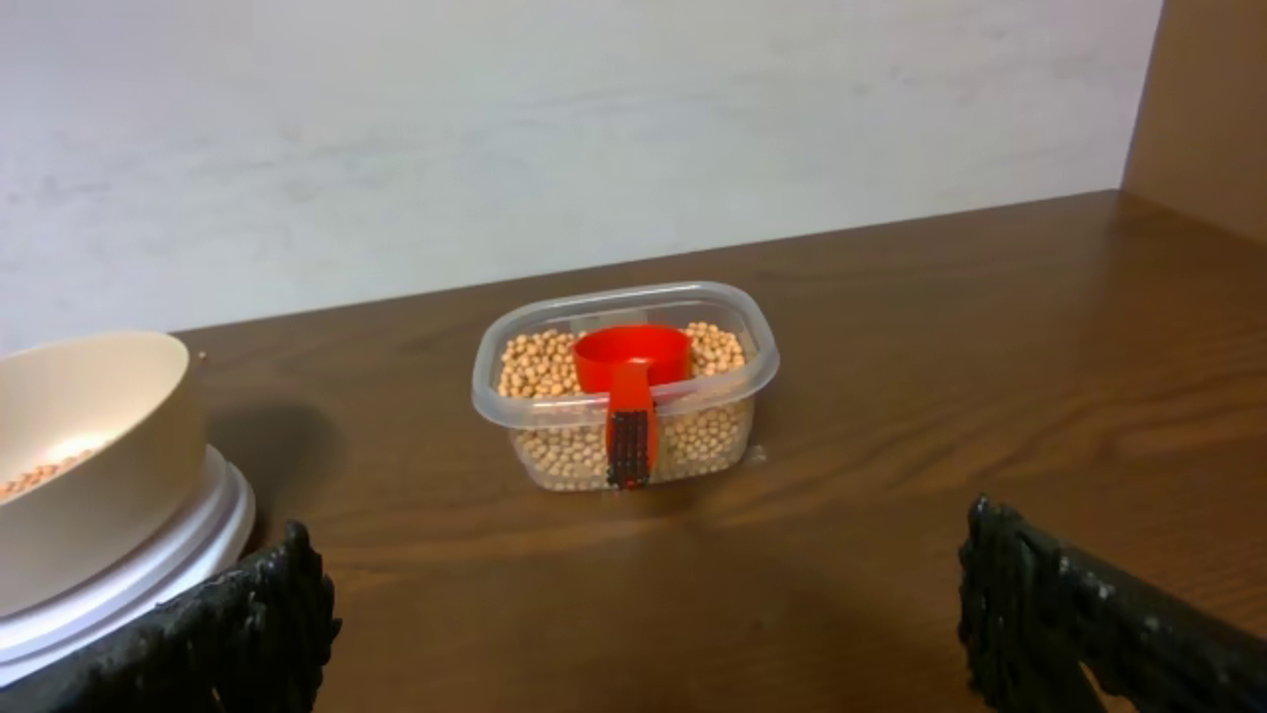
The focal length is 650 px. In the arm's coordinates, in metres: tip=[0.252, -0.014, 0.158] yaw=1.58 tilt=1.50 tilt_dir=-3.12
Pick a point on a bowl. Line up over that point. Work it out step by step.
Bowl: at (99, 393)
Going straight down, the gripper lands: below the image
Offset right in the image ~ -0.314 m
Offset up in the image ~ 0.238 m
Image right, in the arm's axes = (cos(yaw), sin(yaw)) = (cos(1.58), sin(1.58)) = (-0.009, 1.000)
Image up, in the arm's axes = (-sin(yaw), cos(yaw)) = (-1.000, -0.009)
Move = offset right * image right + offset up * image up = -0.314 * (-0.009, 1.000) + 0.238 * (-1.000, -0.009) = (-0.235, -0.316) m
Goal = tip + move = (0.252, -0.014) + (-0.235, -0.316) = (0.017, -0.330) m
Length of the move = sqrt((-0.235)**2 + (-0.316)**2) = 0.394 m
Lined up before moving (within 0.02 m)? 0.394 >= 0.02, so no
